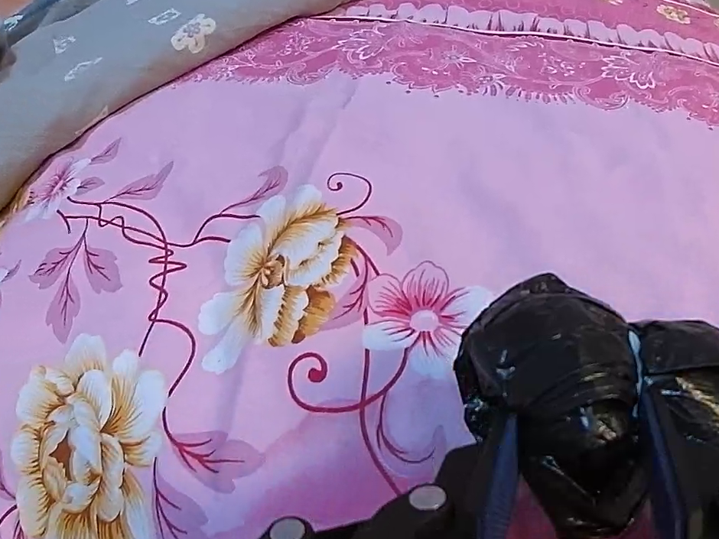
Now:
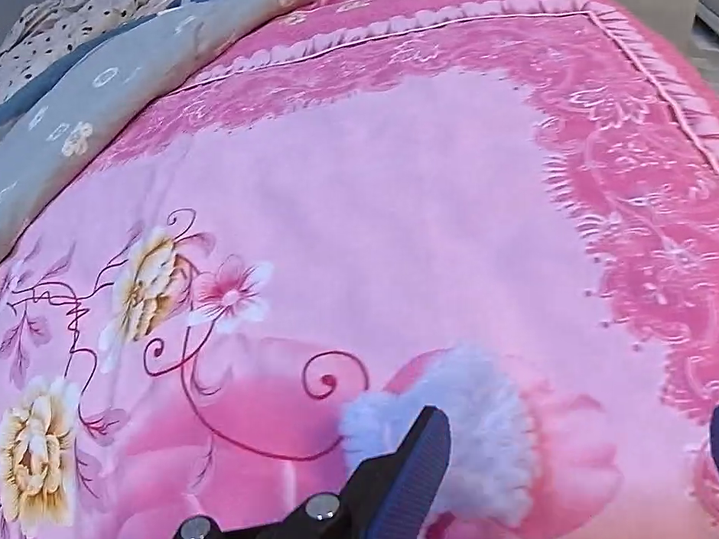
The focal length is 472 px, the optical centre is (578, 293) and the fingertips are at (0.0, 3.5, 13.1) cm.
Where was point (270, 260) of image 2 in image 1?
[487, 287]
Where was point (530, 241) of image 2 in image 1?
out of view
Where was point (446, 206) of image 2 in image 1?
[707, 285]
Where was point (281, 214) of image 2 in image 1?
[499, 228]
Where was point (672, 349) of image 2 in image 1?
out of view
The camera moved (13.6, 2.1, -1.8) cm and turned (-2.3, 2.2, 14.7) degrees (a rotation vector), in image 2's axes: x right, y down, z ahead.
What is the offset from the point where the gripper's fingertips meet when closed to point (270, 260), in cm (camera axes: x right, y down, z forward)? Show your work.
Same point in image 1: (487, 287)
Lens distortion: too large to triangulate
Depth by eye ≈ 24.0 cm
Right of the camera ≈ -18.6 cm
Down from the camera ≈ -2.0 cm
Offset = (right, down, depth) - fingertips = (-18.6, -2.0, 24.0) - (0.0, 3.5, 13.1) = (-18.6, -5.5, 10.9) cm
Between the fingers? no
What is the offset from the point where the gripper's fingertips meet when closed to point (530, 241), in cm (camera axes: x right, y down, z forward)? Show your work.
Same point in image 1: out of view, so can't triangulate
Depth by eye ≈ 26.3 cm
Right of the camera = (x - centre x) · depth / focal length = (530 - 578) · 26.3 / 472 = -2.7 cm
Down from the camera = (y - centre y) · depth / focal length = (241 - 293) · 26.3 / 472 = -2.9 cm
Offset = (right, down, depth) - fingertips = (-2.7, -2.9, 26.3) - (0.0, 3.5, 13.1) = (-2.7, -6.4, 13.2) cm
Between the fingers? no
